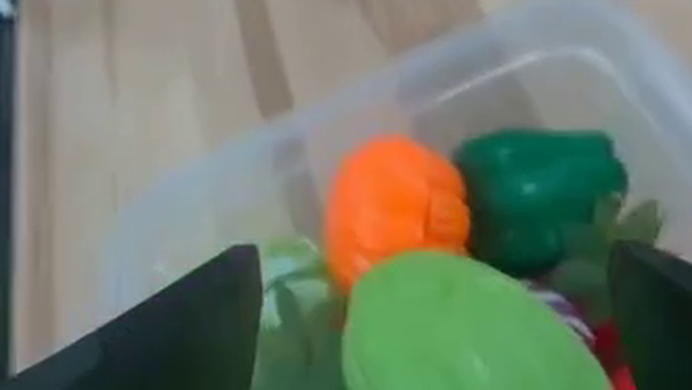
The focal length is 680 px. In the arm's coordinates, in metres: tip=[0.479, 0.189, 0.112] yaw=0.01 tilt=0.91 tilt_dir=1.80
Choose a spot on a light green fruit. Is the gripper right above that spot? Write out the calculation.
Light green fruit: pixel (485, 378)
Spot straight below the gripper: (473, 328)
Gap right in the image ~ 0.002 m
Gap up in the image ~ -0.010 m
Image right, in the arm's axes = (cos(yaw), sin(yaw)) = (cos(0.01), sin(0.01)) = (1.000, 0.010)
Image up, in the arm's axes = (-sin(yaw), cos(yaw)) = (-0.010, 1.000)
Move = gap right * image right + gap up * image up = 0.002 * (1.000, 0.010) + (-0.010) * (-0.010, 1.000) = (0.002, -0.010) m
New position = tip + move = (0.479, 0.189) + (0.002, -0.010) = (0.481, 0.179) m
Distance to move = sqrt(0.002**2 + (-0.010)**2) = 0.010 m
Lined up (within 0.02 m)? 0.010 < 0.02, so yes
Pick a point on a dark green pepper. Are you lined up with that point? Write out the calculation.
Dark green pepper: pixel (542, 189)
Spot straight below the gripper: (473, 328)
Gap right in the image ~ 0.017 m
Gap up in the image ~ 0.049 m
Image right, in the arm's axes = (cos(yaw), sin(yaw)) = (cos(0.01), sin(0.01)) = (1.000, 0.010)
Image up, in the arm's axes = (-sin(yaw), cos(yaw)) = (-0.010, 1.000)
Move = gap right * image right + gap up * image up = 0.017 * (1.000, 0.010) + 0.049 * (-0.010, 1.000) = (0.017, 0.049) m
New position = tip + move = (0.479, 0.189) + (0.017, 0.049) = (0.496, 0.238) m
Distance to move = sqrt(0.017**2 + 0.049**2) = 0.052 m
Lined up (within 0.02 m)? 0.052 >= 0.02, so no
